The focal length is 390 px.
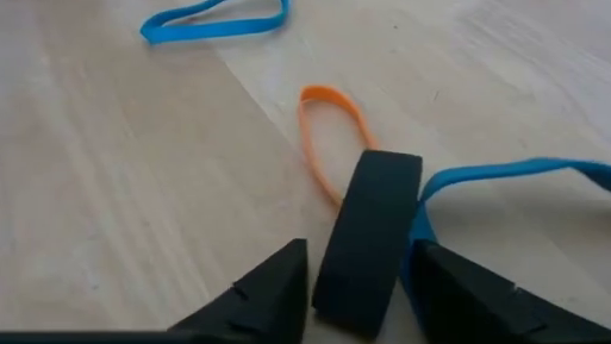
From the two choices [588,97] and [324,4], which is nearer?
[588,97]

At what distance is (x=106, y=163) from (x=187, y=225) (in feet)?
0.142

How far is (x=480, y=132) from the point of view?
13.8 cm

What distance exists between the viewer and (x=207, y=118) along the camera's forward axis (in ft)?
0.495

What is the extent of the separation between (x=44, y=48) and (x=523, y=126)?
0.696 ft

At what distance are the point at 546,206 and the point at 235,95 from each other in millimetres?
119

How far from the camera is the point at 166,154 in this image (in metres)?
0.141

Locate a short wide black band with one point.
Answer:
[368,239]

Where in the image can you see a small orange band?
(331, 150)

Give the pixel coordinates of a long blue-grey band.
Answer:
[518, 170]

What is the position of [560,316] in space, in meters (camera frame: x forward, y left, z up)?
(0.060, -0.042, -0.024)

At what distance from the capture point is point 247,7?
0.651 ft

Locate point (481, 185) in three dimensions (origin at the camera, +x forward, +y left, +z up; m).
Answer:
(0.124, -0.058, -0.004)

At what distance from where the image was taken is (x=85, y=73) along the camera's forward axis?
0.570ft

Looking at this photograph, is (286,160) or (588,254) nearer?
(588,254)

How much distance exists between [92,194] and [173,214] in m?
0.031

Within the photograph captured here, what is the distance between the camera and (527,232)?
11.2cm

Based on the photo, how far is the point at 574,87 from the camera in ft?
0.494

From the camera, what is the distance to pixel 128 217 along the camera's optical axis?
125 millimetres
